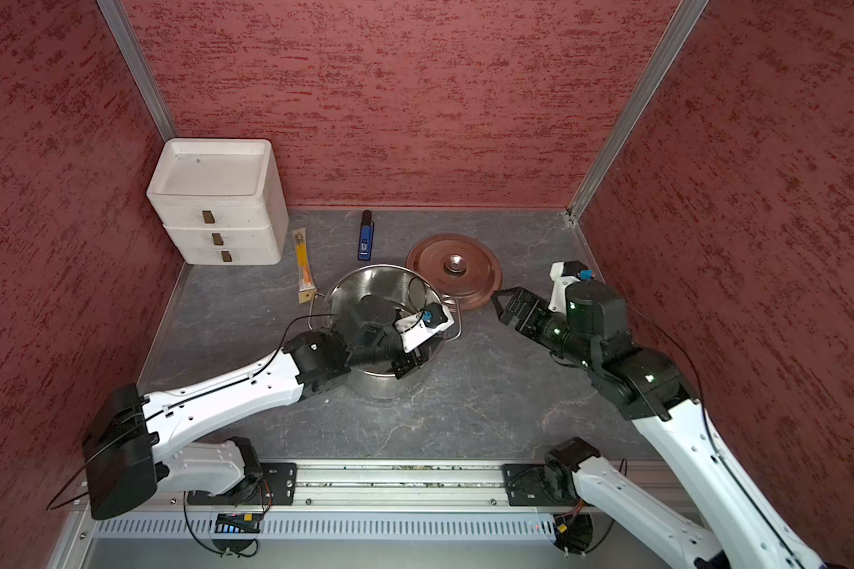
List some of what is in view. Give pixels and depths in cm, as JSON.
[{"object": "stainless steel pot lid", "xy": [464, 267], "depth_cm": 106.8}, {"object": "white three-drawer box", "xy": [218, 201], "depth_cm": 91.4}, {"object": "blue black stapler", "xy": [367, 225], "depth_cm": 113.3}, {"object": "aluminium base rail", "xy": [323, 486], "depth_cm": 76.5}, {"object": "white vented cable duct", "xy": [182, 524], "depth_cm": 71.0}]
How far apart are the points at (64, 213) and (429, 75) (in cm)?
81.1
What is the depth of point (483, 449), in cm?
80.1
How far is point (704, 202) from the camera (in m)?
0.79
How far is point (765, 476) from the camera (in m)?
0.67
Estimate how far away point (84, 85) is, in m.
0.75
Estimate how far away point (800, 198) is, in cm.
61.4
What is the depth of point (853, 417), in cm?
54.5
